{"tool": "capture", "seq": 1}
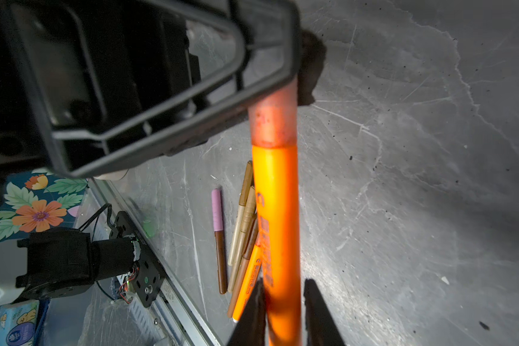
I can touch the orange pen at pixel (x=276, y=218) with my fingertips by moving 0.2 centimetres to the left, 4.3 centimetres up and 0.5 centimetres back.
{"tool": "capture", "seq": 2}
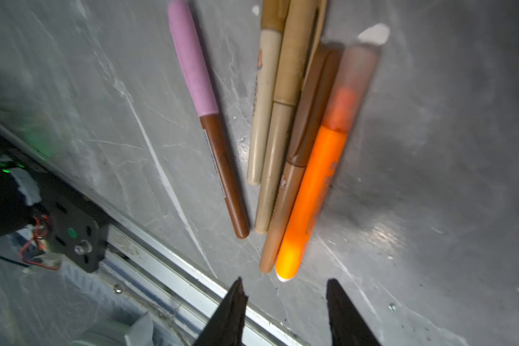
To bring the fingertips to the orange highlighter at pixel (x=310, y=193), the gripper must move 1.6 centimetres to the right, 2.8 centimetres up and 3.4 centimetres forward.
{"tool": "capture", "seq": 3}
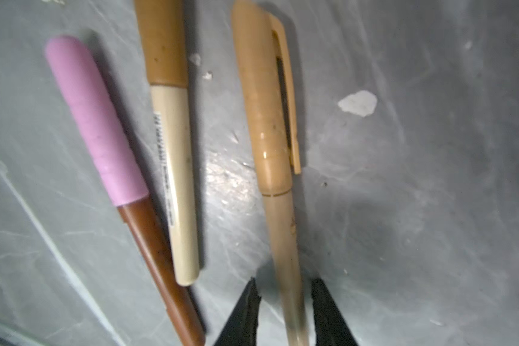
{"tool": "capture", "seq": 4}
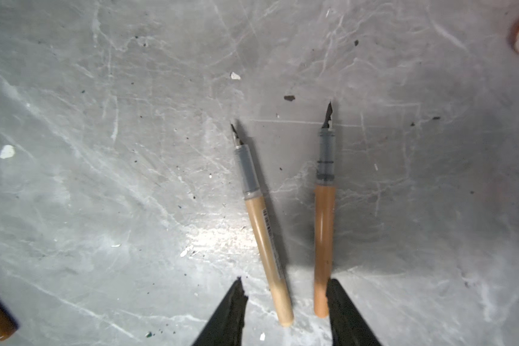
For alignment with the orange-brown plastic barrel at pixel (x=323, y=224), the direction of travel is right.
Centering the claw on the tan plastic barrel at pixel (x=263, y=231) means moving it 1.2 centimetres to the left and 0.2 centimetres up.
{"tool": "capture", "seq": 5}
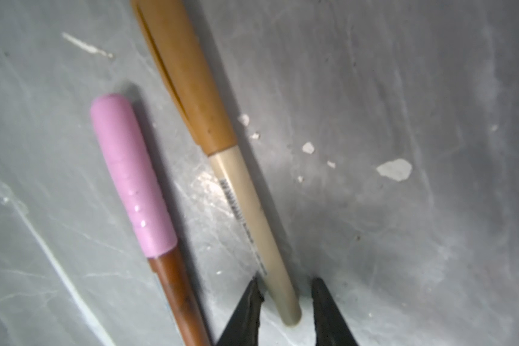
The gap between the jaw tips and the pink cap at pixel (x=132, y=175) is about 7.7 centimetres.
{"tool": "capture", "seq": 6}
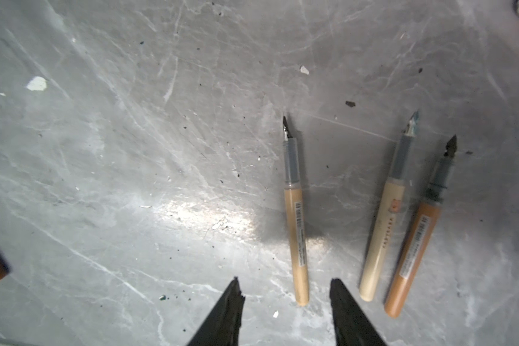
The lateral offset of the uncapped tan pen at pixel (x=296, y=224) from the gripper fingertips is 0.9 centimetres to the right.
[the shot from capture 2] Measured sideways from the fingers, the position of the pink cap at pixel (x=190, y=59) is 5.2 centimetres to the left.
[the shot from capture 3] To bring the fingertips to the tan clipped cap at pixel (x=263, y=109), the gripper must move 0.6 centimetres to the left, 7.5 centimetres up and 0.7 centimetres forward.
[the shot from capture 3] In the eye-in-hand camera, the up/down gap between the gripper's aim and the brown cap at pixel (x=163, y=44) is 9.4 centimetres up.
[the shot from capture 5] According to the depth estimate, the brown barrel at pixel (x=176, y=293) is 8.6 centimetres from the camera.
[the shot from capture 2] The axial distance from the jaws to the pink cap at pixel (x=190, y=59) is 7.0 centimetres.
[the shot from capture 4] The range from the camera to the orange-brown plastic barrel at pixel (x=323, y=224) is 11.7 centimetres.
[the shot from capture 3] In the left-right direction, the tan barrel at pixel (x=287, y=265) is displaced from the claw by 0.2 centimetres to the right.
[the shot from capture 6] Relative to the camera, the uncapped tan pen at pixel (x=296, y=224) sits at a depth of 13.2 centimetres.
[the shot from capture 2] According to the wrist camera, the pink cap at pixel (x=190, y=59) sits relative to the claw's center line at 9.0 centimetres up.
